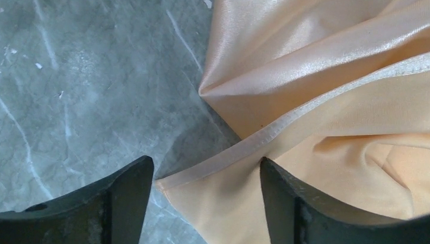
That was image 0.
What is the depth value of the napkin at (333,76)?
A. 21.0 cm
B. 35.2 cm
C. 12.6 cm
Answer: C.
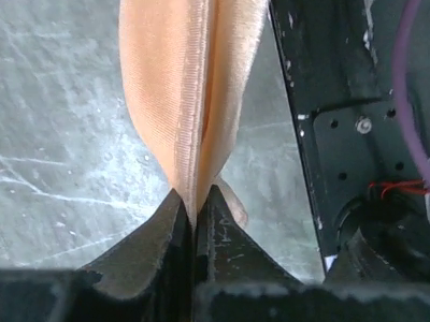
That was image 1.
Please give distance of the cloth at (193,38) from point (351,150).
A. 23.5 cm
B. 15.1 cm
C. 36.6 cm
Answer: A.
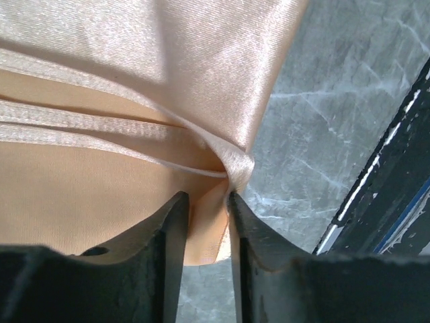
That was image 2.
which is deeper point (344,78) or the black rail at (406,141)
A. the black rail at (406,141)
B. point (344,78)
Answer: A.
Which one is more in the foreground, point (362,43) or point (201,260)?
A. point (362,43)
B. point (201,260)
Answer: A.
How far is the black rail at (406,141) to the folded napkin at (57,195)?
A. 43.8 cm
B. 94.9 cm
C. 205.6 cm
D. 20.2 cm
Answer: D.
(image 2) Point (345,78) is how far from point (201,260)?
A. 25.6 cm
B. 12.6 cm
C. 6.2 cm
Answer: B.
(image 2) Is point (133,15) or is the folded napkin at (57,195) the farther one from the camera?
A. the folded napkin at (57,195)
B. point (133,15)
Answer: A.
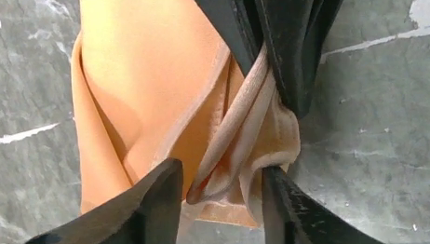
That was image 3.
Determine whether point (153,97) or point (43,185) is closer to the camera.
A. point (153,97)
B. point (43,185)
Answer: A.
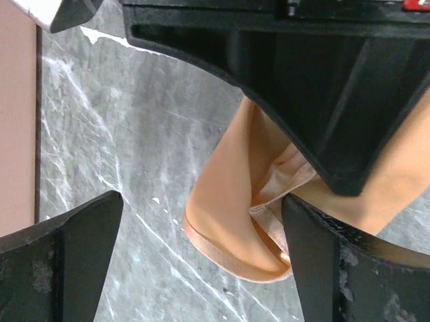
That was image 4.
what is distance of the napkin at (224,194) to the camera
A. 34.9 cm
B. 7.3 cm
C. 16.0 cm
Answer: C.
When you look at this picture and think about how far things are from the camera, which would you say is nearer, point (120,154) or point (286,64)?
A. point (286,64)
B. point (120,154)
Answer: A.
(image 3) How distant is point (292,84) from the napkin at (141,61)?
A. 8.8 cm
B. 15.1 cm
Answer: A.
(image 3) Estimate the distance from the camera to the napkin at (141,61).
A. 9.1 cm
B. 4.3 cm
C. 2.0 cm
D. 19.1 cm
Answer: D.
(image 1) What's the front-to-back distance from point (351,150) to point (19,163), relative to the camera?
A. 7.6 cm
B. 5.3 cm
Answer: B.
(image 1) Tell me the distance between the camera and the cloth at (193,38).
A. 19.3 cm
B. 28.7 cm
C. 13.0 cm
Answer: C.
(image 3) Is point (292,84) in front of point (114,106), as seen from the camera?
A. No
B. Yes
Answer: B.
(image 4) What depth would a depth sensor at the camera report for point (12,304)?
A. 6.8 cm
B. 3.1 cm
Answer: A.
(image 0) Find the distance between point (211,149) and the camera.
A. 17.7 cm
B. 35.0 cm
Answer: A.
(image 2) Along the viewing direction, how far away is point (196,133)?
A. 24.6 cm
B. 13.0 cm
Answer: B.
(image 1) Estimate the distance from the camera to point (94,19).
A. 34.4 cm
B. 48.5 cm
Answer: A.
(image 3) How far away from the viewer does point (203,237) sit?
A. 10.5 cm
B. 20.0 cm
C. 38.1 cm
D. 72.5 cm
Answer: B.
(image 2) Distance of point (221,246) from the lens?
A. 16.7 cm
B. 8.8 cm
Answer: A.
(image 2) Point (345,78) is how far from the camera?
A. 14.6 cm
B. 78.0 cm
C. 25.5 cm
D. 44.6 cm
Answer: A.
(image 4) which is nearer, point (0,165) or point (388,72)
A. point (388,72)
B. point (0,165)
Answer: A.
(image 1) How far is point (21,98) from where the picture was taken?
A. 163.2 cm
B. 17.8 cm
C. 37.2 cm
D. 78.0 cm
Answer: C.
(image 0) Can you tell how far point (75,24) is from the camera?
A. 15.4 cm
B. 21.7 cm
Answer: A.
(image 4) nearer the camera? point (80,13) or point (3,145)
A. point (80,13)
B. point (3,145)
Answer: A.
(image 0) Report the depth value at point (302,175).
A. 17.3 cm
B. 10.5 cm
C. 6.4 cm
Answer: A.
